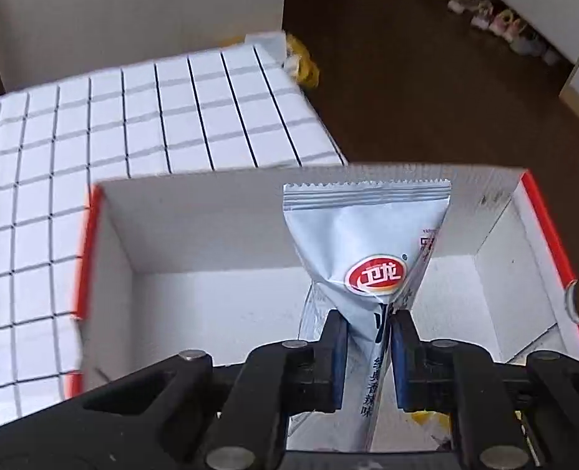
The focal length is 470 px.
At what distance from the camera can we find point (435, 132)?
1491mm

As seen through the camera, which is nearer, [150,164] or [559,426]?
[559,426]

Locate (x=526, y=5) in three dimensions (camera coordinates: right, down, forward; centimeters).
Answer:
(99.0, -99.2, 164.3)

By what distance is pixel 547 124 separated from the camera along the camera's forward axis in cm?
155.1

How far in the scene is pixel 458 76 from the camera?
1.684 m

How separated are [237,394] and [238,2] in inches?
48.58

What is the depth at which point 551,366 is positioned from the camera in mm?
83

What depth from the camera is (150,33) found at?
43.53 inches

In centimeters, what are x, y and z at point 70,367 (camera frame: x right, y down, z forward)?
(-15.7, 9.3, 29.6)

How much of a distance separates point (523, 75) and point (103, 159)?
6.097ft

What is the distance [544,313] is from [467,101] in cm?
153.4

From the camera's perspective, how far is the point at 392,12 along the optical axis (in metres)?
1.936

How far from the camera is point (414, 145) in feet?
4.753

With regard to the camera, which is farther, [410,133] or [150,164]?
[410,133]

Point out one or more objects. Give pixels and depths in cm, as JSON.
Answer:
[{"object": "table", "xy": [30, 169], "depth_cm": 38.9}, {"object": "white cardboard box", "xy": [224, 231], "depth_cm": 30.0}, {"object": "grey-white snack packet", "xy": [374, 268], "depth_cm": 13.2}]

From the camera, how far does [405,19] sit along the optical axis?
75.17 inches

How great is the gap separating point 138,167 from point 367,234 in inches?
12.07

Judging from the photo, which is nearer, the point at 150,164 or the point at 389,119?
the point at 150,164
